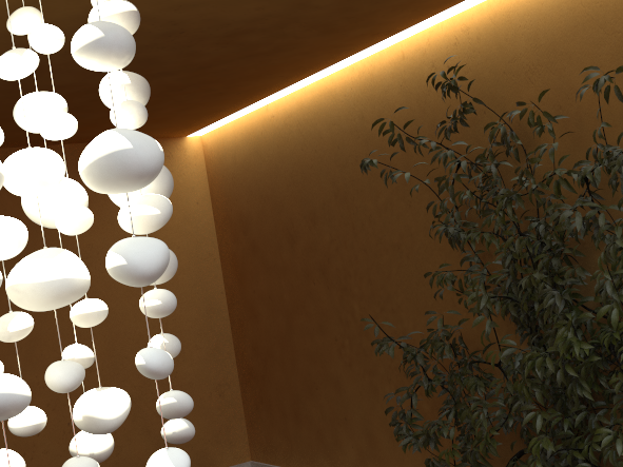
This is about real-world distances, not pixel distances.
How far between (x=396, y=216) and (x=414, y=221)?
0.54ft

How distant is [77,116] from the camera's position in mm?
5881

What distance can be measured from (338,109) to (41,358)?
9.05 feet

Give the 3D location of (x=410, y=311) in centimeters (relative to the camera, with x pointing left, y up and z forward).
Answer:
(-57, -45, 539)

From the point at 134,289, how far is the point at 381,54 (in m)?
2.76

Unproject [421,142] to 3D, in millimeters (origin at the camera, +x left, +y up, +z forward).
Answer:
(-543, 448, 4662)

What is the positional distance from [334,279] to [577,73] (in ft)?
7.62

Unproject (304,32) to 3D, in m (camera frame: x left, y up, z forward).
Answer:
(0.04, 1.00, 4.68)

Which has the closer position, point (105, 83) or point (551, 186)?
point (105, 83)

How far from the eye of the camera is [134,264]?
1654mm

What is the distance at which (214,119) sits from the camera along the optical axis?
6.78 meters

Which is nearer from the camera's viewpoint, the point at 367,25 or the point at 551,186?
the point at 551,186

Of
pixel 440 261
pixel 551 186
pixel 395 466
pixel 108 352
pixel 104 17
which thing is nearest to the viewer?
pixel 104 17

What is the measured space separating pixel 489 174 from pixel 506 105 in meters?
0.36

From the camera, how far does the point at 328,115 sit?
231 inches

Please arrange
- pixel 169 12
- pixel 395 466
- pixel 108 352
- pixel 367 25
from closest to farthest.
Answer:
pixel 169 12
pixel 367 25
pixel 395 466
pixel 108 352

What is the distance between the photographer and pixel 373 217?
5.59 metres

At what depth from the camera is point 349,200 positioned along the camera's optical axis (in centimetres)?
578

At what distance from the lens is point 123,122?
6.23 feet

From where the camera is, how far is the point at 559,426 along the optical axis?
4.30m

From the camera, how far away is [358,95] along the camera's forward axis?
5.59 m

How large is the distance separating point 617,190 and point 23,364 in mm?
4258

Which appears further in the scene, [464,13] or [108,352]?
[108,352]
